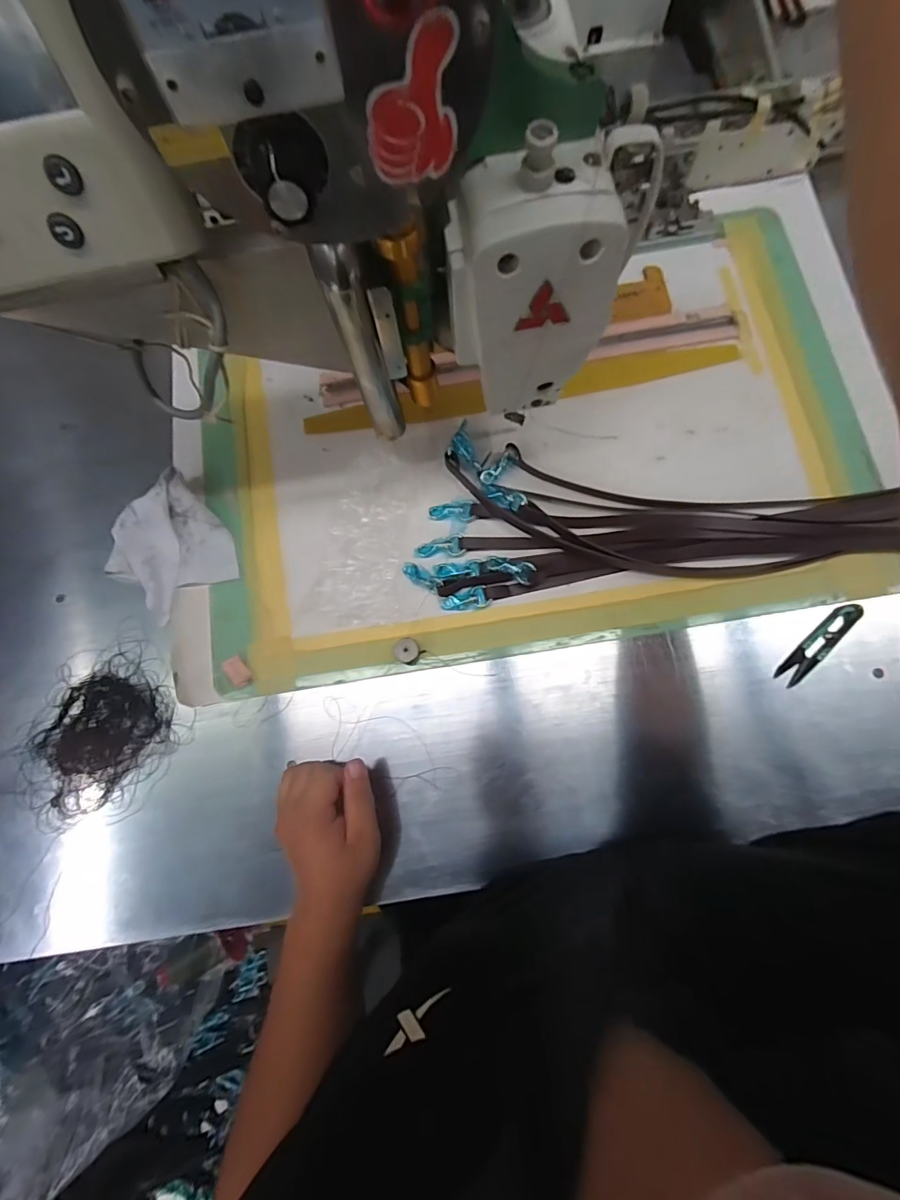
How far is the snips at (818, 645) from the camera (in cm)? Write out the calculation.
Edge pixels: (863, 607), (786, 684)
True span: about 10.6 cm
Span in the image = sqrt((863 - 786)^2 + (684 - 607)^2) = 109 px
Focal length: about 470 px
Depth = focal length * true span / span in the image = 470 * 10.6 / 109 = 45.7 cm
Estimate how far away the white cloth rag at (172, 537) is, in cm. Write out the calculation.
Edge pixels: (154, 484), (237, 580)
True span: about 13.1 cm
Span in the image = sqrt((237 - 154)^2 + (580 - 484)^2) = 127 px
Depth = focal length * true span / span in the image = 470 * 13.1 / 127 = 48.5 cm
